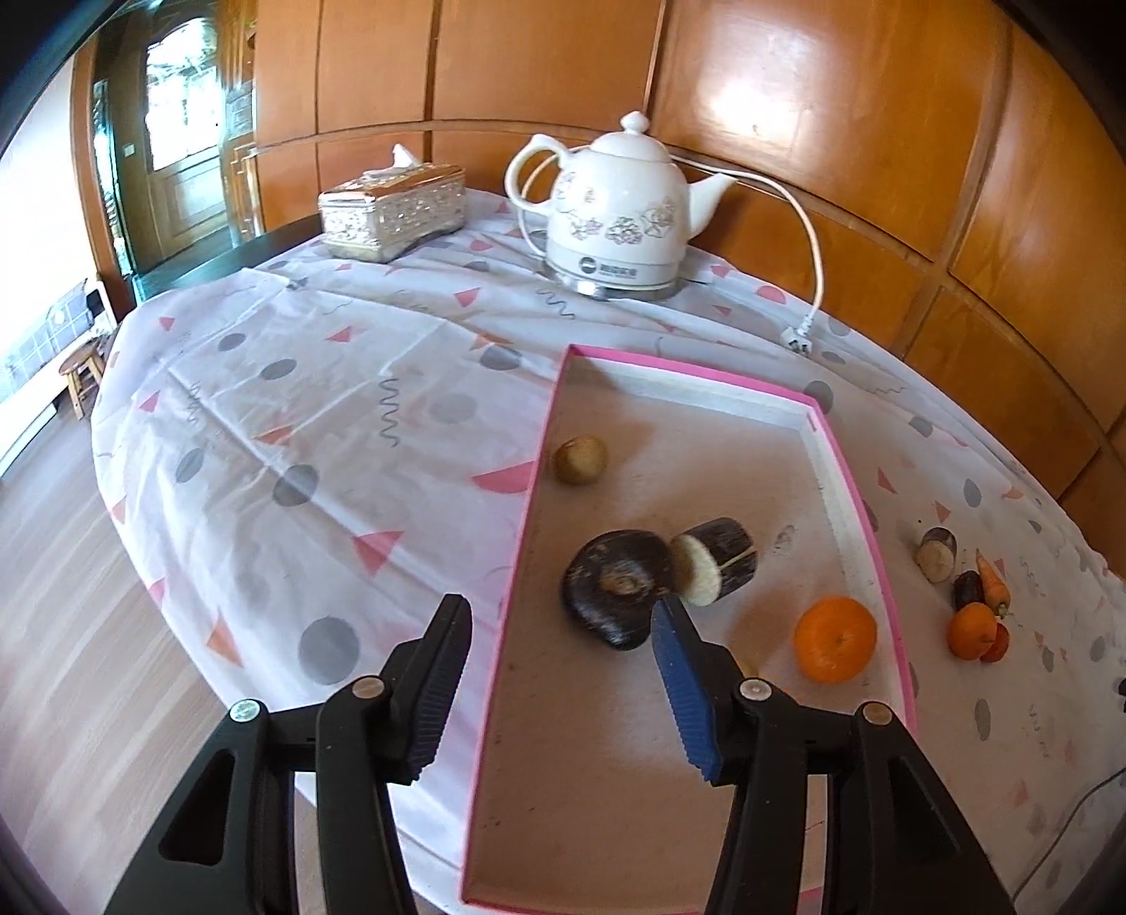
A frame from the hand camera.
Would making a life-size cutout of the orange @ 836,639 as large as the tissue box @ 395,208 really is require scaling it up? yes
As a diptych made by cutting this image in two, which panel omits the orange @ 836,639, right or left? left
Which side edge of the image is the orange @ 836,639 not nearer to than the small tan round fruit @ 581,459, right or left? left
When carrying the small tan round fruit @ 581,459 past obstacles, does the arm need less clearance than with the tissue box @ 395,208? yes
